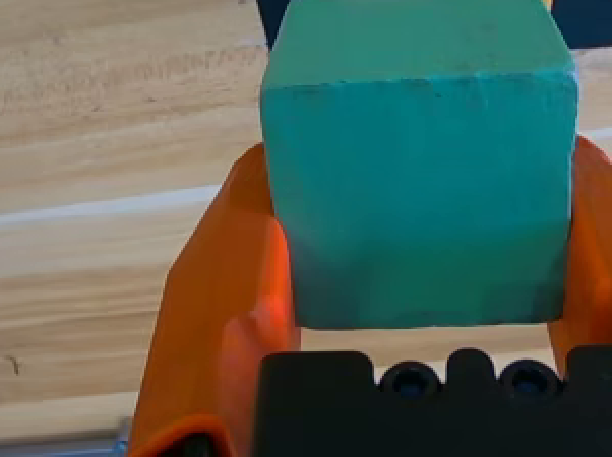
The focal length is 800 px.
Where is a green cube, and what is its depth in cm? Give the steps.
Pixel: (417, 145)
Endpoints: (266, 159), (573, 149)
Apparent size = √((573 - 266)² + (159 - 149)²) = 307 px
Physical size ≈ 4.0 cm
Depth = focal length · physical size / apparent size = 800 · 4.0 / 307 = 10.4 cm
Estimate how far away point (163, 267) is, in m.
0.28
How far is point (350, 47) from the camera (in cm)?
10.9
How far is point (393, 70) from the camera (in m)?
0.10
